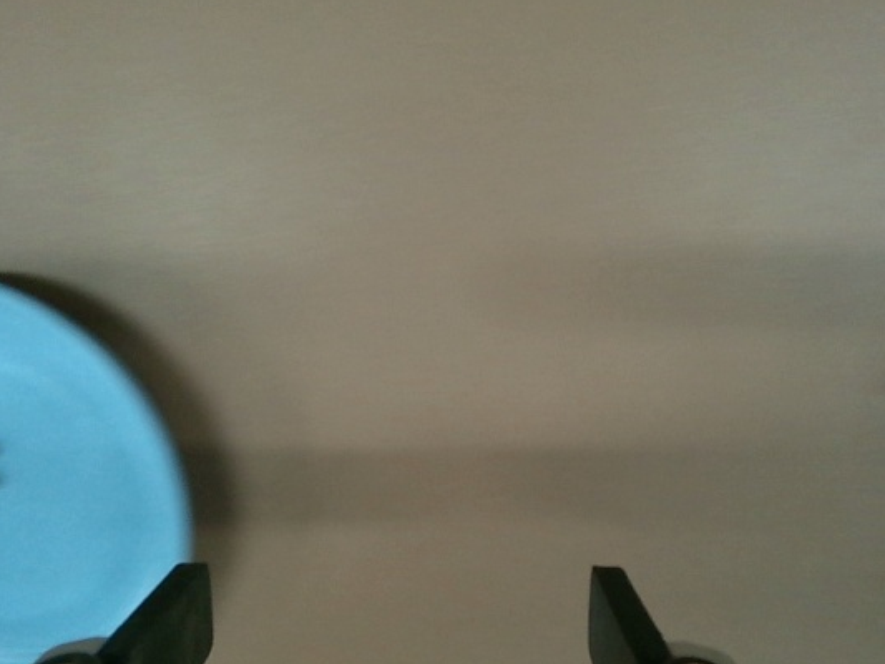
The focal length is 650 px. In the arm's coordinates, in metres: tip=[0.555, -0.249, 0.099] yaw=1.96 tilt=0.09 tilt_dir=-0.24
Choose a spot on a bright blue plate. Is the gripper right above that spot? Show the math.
Bright blue plate: at (34, 563)
Where the gripper would land: (429, 467)
Offset right in the image ≈ -0.177 m
Offset up in the image ≈ -0.044 m
Image right, in the arm's axes = (cos(yaw), sin(yaw)) = (cos(1.96), sin(1.96)) = (-0.379, 0.925)
Image up, in the arm's axes = (-sin(yaw), cos(yaw)) = (-0.925, -0.379)
Move = offset right × image right + offset up × image up = -0.177 × (-0.379, 0.925) + (-0.044) × (-0.925, -0.379) = (0.108, -0.147) m
New position = tip + move = (0.555, -0.249) + (0.108, -0.147) = (0.663, -0.396) m
Length of the move = √(0.108² + (-0.147)²) = 0.182 m
Lined up (within 0.02 m)? 0.182 ≥ 0.02, so no
